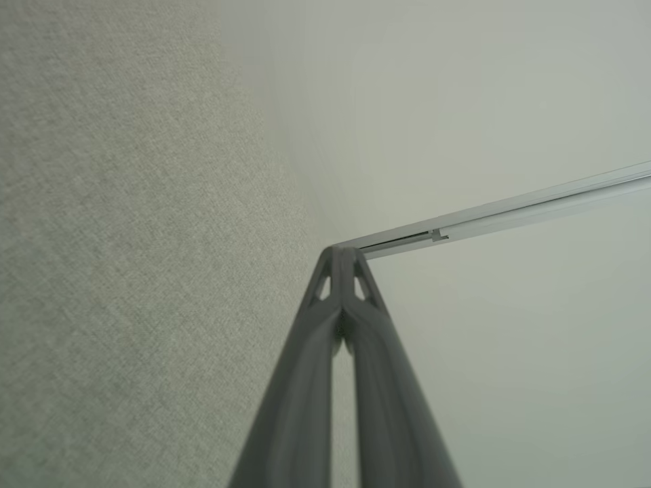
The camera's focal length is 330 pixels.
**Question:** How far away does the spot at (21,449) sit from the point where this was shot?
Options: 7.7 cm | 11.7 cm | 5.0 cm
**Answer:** 11.7 cm

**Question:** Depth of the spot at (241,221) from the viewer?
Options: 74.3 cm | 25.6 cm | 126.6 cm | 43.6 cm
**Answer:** 25.6 cm

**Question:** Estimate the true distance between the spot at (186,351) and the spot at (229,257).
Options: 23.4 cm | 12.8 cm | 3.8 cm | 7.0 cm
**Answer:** 7.0 cm

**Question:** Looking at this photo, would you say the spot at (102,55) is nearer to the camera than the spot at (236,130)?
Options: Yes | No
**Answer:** Yes

